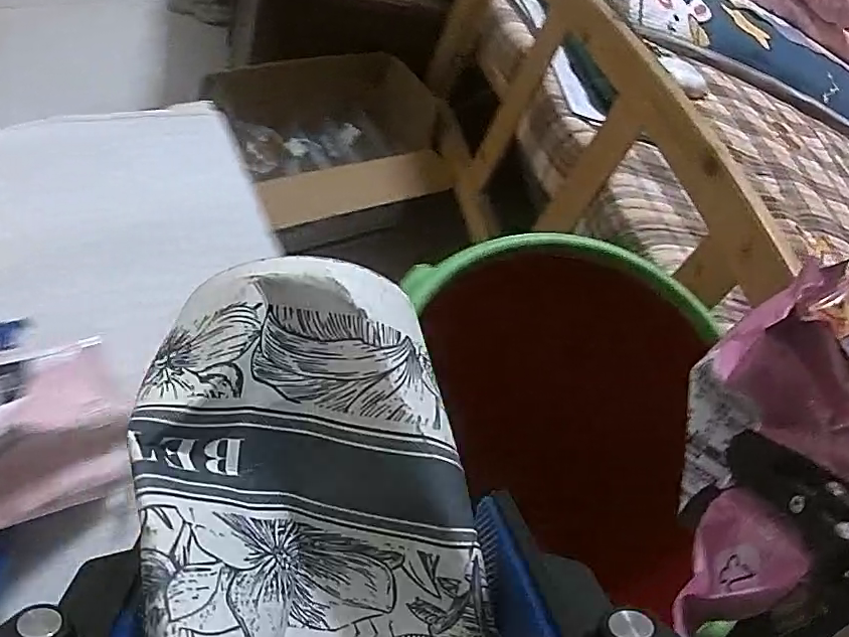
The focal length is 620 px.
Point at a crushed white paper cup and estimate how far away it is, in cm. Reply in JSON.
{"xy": [307, 471], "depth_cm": 9.8}
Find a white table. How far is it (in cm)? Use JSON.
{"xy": [15, 219], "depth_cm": 30.3}
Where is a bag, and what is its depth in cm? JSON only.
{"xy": [790, 401], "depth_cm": 15.8}
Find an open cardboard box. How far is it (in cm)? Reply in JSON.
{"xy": [337, 139], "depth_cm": 86.6}
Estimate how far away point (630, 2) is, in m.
0.791
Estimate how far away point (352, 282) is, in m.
0.107
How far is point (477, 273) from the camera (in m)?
0.330
